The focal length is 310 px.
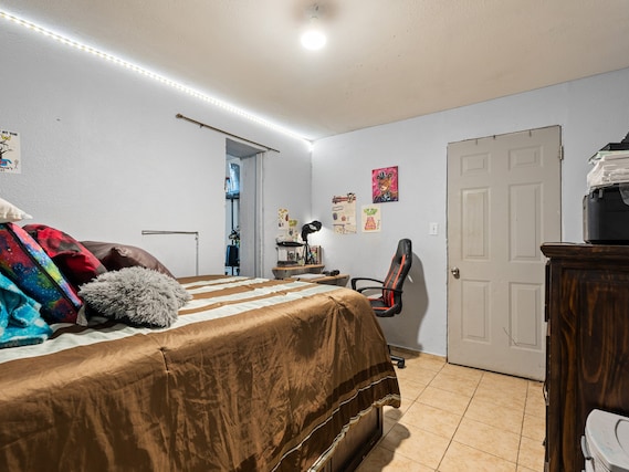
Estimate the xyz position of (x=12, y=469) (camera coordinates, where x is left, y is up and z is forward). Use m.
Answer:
(0.57, -0.44, 0.56)

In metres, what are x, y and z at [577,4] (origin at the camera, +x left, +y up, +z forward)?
(-1.45, 1.27, 1.77)

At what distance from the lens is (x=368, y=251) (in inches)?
144

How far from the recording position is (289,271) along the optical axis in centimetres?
349

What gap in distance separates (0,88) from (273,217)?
240 centimetres

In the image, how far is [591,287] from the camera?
967mm

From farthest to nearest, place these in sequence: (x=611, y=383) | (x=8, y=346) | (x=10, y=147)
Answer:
(x=10, y=147) → (x=611, y=383) → (x=8, y=346)

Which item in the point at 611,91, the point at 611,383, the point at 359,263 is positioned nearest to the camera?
the point at 611,383

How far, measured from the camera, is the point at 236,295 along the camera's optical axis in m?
1.63

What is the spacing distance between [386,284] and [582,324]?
90.0 inches

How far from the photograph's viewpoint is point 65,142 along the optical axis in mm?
1942

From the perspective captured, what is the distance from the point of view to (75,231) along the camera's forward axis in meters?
1.97

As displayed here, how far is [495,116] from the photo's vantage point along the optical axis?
2955 millimetres

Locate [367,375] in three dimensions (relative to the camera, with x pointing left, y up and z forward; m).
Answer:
(-0.28, -0.75, 1.68)

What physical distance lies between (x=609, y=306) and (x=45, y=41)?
3.07 meters

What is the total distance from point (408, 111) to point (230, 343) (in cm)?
298

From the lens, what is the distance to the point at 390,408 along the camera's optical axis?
227 centimetres

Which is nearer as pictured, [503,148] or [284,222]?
[503,148]

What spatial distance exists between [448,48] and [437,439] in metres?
2.53

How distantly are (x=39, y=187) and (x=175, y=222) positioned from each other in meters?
0.92

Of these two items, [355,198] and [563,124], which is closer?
[563,124]

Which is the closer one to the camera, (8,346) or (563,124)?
(8,346)

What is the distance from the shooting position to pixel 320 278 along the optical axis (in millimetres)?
3367
